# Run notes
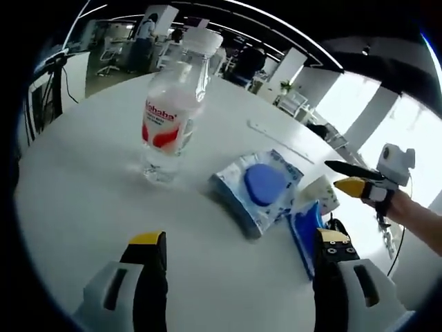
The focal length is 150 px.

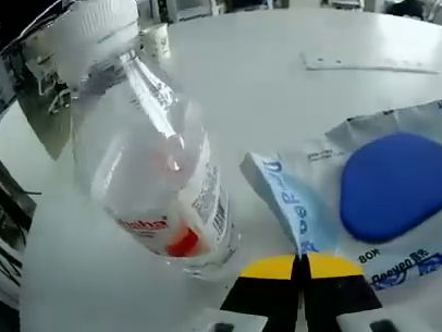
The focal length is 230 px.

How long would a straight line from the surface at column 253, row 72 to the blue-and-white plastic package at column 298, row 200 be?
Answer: Estimated: 0.292 meters.
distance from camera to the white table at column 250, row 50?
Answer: Roughly 0.440 meters from the viewpoint.
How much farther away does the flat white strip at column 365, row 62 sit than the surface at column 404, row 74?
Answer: Roughly 0.045 meters farther from the camera.
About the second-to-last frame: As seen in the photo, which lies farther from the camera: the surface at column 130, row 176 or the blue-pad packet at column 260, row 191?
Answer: Looks like the blue-pad packet at column 260, row 191.
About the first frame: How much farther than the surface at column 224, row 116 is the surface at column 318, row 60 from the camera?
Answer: 3.057 meters behind.
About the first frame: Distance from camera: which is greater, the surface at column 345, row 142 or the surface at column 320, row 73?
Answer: It's the surface at column 320, row 73.
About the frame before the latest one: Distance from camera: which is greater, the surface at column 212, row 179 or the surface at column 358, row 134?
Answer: I'd go with the surface at column 358, row 134.
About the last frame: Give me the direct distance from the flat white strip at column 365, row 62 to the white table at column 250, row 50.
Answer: About 0.236 meters, straight-line.
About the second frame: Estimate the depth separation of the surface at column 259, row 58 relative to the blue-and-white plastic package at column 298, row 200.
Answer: Estimated 0.266 meters.
